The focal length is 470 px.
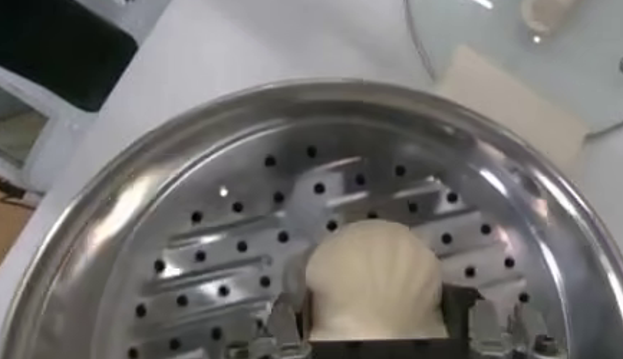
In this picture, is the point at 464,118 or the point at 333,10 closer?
the point at 464,118

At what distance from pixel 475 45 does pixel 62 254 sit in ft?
1.165

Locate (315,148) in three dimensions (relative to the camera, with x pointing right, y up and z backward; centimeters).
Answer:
(0.3, 1.8, -27.5)

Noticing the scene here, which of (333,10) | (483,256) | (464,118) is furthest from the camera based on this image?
(333,10)

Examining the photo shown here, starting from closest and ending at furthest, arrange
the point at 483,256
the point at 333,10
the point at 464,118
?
the point at 464,118 → the point at 483,256 → the point at 333,10

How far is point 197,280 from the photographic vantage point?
0.923 ft

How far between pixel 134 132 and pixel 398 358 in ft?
1.168

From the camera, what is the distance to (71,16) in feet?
2.891

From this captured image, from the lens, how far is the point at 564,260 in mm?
243

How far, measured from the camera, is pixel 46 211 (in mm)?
440

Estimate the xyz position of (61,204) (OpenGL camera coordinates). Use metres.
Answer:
(-0.218, -0.023, -0.440)

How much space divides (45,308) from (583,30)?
46.3 centimetres

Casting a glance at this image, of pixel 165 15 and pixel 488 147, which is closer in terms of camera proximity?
pixel 488 147

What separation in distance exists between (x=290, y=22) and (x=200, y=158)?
0.695 feet

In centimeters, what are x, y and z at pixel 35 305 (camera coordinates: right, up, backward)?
(-12.8, -5.9, -23.4)

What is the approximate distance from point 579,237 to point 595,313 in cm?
4.2

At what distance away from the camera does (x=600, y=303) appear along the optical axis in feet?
0.721

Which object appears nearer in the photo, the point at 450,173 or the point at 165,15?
the point at 450,173

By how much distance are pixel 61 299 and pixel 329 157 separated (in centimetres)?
15.6

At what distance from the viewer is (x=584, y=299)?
0.236 metres

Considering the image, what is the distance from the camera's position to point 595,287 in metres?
0.221

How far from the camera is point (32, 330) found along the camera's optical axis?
0.771ft

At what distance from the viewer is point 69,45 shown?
89.7 cm
